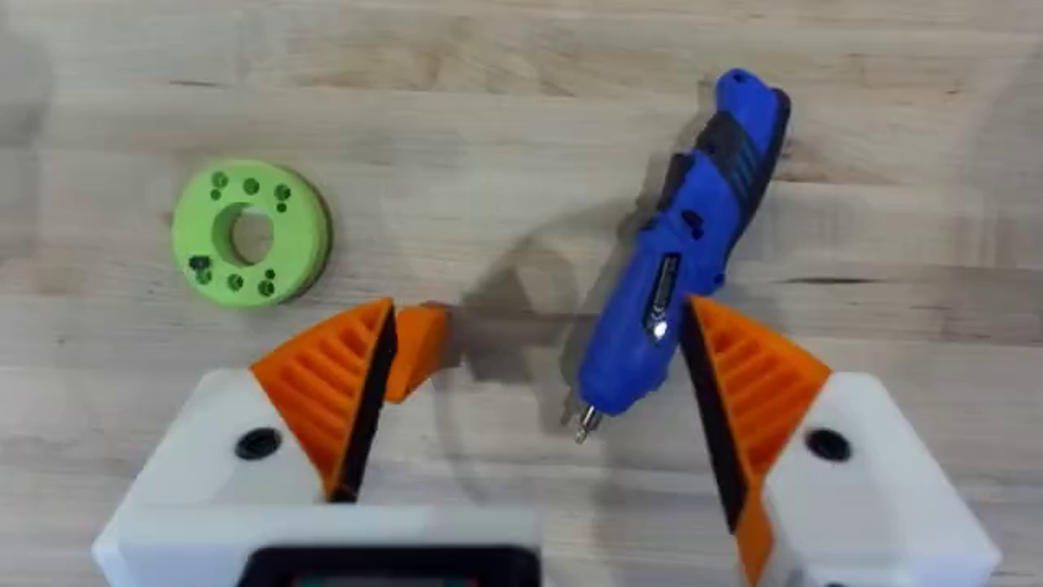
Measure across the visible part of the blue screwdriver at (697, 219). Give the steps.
Actual size ≈ 19.9 cm
Endpoints: (607, 415), (761, 82)
Apparent size = sqrt((761 - 607)^2 + (415 - 82)^2) = 367 px
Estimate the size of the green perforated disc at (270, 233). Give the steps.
Actual size ≈ 9.0 cm
Endpoints: (173, 233), (328, 233)
Apparent size = 328 - 173 = 155 px
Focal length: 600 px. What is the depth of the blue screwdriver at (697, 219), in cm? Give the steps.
Depth = focal length * actual size / apparent size = 600 * 19.9 / 367 = 32.5 cm
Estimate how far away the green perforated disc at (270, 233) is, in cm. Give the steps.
Depth = focal length * actual size / apparent size = 600 * 9.0 / 155 = 34.8 cm
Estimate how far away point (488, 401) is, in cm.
36.7
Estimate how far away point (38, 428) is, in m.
0.380
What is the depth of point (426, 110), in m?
0.364
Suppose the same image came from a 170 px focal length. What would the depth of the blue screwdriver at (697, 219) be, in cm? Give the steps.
Depth = focal length * actual size / apparent size = 170 * 19.9 / 367 = 9.2 cm
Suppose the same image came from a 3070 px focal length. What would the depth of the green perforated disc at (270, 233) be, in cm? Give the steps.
Depth = focal length * actual size / apparent size = 3070 * 9.0 / 155 = 178.3 cm
